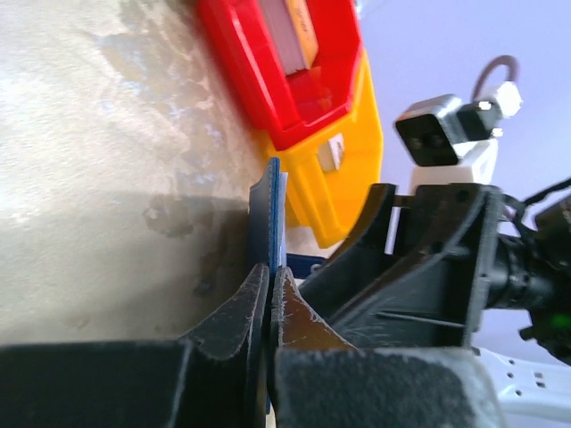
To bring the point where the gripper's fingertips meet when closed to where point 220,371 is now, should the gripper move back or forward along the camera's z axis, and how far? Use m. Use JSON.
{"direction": "back", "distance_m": 0.104}

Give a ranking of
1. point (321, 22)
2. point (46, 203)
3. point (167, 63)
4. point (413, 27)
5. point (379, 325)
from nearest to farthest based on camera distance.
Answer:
1. point (46, 203)
2. point (379, 325)
3. point (167, 63)
4. point (321, 22)
5. point (413, 27)

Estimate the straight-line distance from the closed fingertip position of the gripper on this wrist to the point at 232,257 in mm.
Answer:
105

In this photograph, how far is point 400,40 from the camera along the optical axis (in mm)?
710

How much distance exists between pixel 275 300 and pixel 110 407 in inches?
3.01

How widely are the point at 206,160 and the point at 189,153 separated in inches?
0.65

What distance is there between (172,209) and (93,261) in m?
0.055

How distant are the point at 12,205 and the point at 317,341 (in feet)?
0.391

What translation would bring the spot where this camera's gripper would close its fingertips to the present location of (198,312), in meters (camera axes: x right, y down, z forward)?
(-0.047, 0.033, 0.060)

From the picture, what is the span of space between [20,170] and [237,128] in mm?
164

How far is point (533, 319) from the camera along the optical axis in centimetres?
27.0

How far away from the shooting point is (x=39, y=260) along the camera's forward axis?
12.9 cm

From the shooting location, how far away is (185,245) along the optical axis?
20.2 centimetres

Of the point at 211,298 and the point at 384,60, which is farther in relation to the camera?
the point at 384,60

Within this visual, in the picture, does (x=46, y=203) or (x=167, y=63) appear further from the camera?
(x=167, y=63)

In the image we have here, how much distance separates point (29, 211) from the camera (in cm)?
12.7

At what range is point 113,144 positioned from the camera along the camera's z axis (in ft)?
0.536

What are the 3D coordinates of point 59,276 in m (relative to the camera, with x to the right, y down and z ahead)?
(-0.091, 0.023, 0.135)

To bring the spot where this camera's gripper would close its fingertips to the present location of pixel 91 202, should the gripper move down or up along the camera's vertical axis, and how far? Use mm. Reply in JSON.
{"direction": "up", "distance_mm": 31}

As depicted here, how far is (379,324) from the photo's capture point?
17.9cm

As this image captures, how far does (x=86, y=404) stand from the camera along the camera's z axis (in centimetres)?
3.0

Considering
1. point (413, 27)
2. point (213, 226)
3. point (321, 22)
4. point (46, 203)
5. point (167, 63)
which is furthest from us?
point (413, 27)

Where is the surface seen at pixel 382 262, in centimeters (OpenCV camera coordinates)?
(6.3, 3.2, 24.1)

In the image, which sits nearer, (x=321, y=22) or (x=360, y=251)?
(x=360, y=251)

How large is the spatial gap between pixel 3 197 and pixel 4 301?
0.118ft

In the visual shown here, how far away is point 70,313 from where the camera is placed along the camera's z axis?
138 millimetres

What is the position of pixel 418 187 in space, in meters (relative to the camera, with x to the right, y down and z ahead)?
(0.087, -0.020, 0.237)
